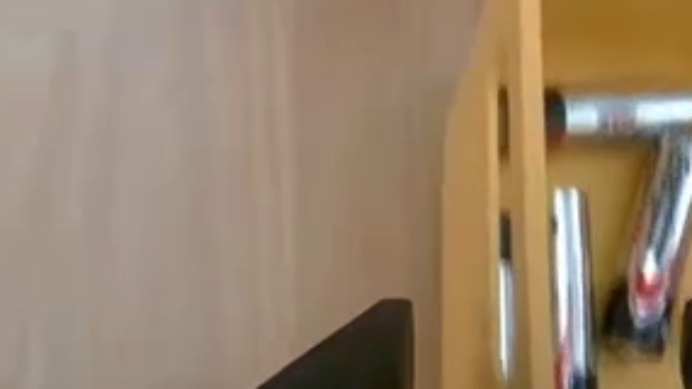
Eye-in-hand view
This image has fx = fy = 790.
Report the depth value at the surface at 566,30. Measure in mm. Roughly is fine. -> 179
Report the depth value at the surface at 571,373. Measure in mm. Roughly is fine. -> 157
Report the depth value at the surface at 355,6. Measure in mm. Roughly is fine. -> 187
Report the depth value at the surface at 159,47. Measure in mm. Roughly is fine. -> 175
Report the depth value at the surface at 273,168. Measure in mm. Roughly is fine. -> 171
Report the depth value at the surface at 195,142. Measure in mm. Roughly is fine. -> 170
For the log: distance between the surface at 159,47 and the surface at 355,6, in mm? Roughly is fine. -> 45
